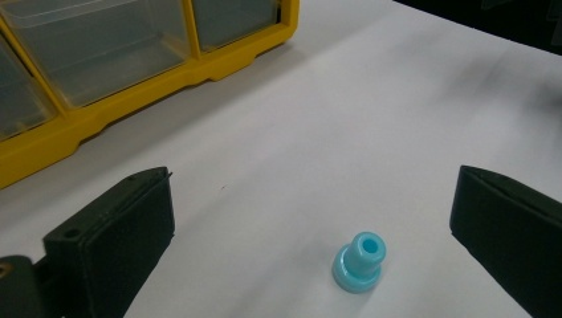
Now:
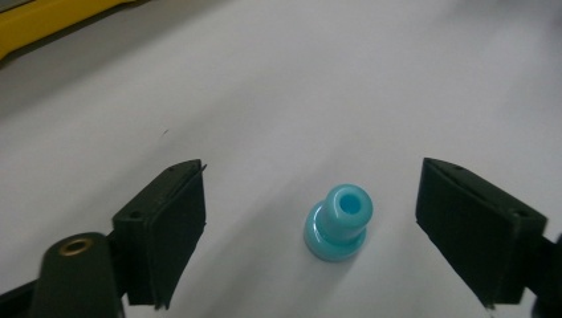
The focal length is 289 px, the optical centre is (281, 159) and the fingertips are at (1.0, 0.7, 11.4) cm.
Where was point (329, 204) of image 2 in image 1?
[354, 245]
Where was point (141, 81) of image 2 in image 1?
[201, 148]
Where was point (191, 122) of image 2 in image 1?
[242, 181]
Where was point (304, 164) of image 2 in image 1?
[331, 215]
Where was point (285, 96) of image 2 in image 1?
[315, 160]
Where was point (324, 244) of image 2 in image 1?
[349, 277]
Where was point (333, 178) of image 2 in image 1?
[354, 226]
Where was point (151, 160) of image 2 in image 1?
[210, 213]
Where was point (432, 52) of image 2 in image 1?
[431, 122]
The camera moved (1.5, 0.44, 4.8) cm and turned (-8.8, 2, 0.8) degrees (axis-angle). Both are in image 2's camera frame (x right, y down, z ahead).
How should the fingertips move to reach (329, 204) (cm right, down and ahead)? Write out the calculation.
Same point in image 1: (354, 245)
Lens distortion: small
Without the rotation = (354, 245) rotated by (8.8, -2, -0.8) degrees = (342, 197)
Disparity in x = 342 - 329 = 13 px
Pixels from centre = 342 - 281 = 61 px
Depth = (focal length * move right - pixels from centre * move ahead) / disparity = (289 * 1.5 - 61 * 4.8) / 13 = (433.5 - 292.8) / 13 = 140.7 / 13 = 10.8 cm
Right of the camera = (x - centre x) * depth / focal length = (329 - 281) * 10.8 / 289 = 1.8 cm
Down from the camera = (y - centre y) * depth / focal length = (204 - 159) * 10.8 / 289 = 1.7 cm
From the fingertips = (right, down, depth) - fingertips = (1.8, 1.7, 10.8) - (1.0, 0.7, 11.4) = (0.8, 1.0, -0.6) cm
Would closing now pinch that exact spot? yes
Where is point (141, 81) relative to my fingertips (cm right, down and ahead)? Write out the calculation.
Same point in image 1: (201, 148)
Lens distortion: small
Without the rotation = (201, 148) rotated by (8.8, -2, -0.8) degrees = (188, 104)
Disparity in x = 188 - 141 = 47 px
Pixels from centre = 188 - 281 = -93 px
Depth = (focal length * move right - pixels from centre * move ahead) / disparity = (289 * 1.5 - (-93) * 4.8) / 47 = (433.5 - (-446.4)) / 47 = 879.9 / 47 = 18.7 cm
Right of the camera = (x - centre x) * depth / focal length = (141 - 281) * 18.7 / 289 = -9.1 cm
Down from the camera = (y - centre y) * depth / focal length = (81 - 159) * 18.7 / 289 = -5.0 cm
From the fingertips = (right, down, depth) - fingertips = (-9.1, -5.0, 18.7) - (1.0, 0.7, 11.4) = (-10.1, -5.7, 7.3) cm
Would closing now pinch that exact spot? no
